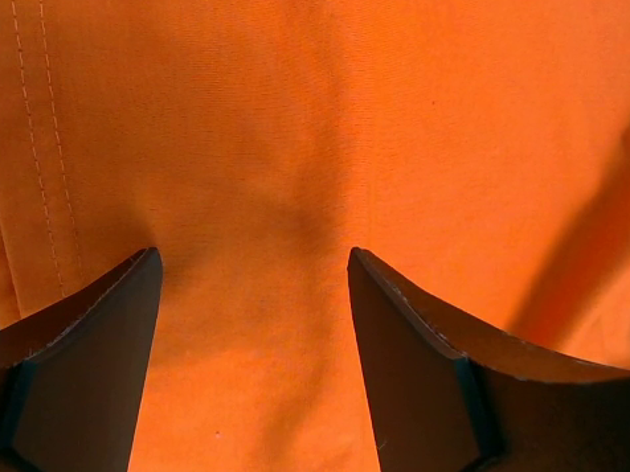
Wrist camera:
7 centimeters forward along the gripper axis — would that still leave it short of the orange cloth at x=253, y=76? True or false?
False

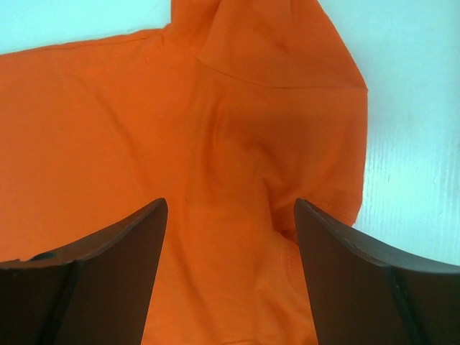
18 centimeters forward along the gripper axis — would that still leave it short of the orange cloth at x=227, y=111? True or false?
False

